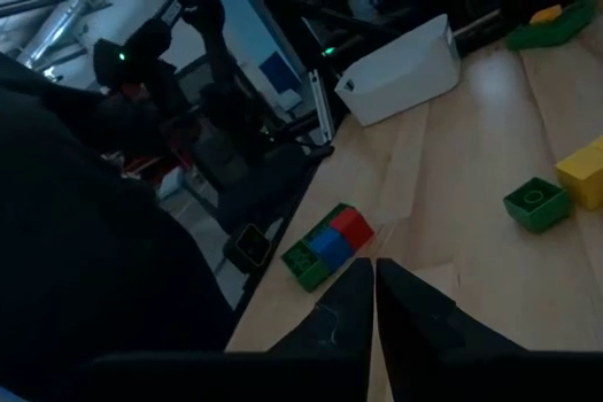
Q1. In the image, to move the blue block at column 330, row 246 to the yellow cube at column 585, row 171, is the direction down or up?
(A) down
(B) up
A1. B

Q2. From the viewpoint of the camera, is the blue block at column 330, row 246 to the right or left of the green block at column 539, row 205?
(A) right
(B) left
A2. B

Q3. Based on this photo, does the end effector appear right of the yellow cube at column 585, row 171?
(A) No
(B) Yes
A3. A

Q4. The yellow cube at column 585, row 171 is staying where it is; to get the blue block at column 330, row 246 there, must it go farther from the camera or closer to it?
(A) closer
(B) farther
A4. A

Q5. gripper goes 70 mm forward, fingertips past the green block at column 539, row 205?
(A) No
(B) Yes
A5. A

